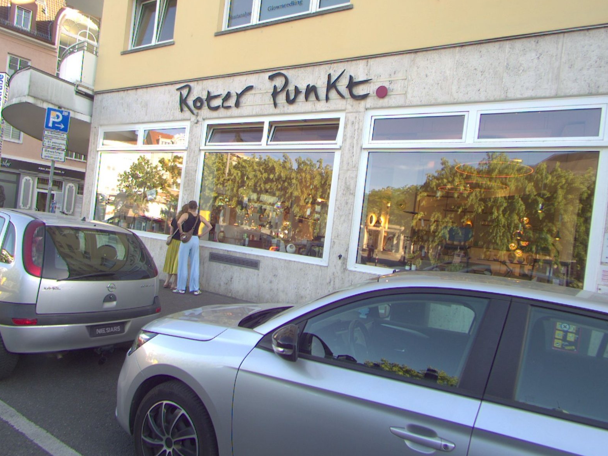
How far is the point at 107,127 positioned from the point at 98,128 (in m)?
0.28

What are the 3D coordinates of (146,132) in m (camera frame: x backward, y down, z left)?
(-9.08, -2.22, 3.80)

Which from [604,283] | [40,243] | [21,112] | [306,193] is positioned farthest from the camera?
[306,193]

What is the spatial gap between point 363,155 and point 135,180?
7.41 m

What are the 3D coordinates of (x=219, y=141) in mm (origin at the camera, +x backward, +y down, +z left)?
(-8650, -1895, 1920)

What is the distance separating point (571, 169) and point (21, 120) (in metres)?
14.3

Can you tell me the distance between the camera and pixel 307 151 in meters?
7.00

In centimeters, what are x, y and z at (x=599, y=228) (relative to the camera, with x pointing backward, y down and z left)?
(-507, 1, -370)

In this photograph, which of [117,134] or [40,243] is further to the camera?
[117,134]

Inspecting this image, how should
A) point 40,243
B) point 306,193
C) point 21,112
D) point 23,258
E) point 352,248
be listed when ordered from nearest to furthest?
point 23,258 → point 40,243 → point 352,248 → point 21,112 → point 306,193

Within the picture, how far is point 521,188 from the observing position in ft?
42.3

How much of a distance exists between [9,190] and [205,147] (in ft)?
71.6

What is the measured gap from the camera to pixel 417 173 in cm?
1146

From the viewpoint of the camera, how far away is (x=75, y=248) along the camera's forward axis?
3361 mm

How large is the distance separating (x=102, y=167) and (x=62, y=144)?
2.64 metres

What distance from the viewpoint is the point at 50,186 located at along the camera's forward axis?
2405 centimetres

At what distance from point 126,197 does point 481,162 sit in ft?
27.8

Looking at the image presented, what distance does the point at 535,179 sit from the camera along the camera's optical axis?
12422mm

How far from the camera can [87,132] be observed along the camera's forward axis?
11.0 m

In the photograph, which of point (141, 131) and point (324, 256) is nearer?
point (324, 256)

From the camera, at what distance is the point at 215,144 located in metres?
8.04

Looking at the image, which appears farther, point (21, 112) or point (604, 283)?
point (21, 112)

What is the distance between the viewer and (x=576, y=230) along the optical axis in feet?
25.2
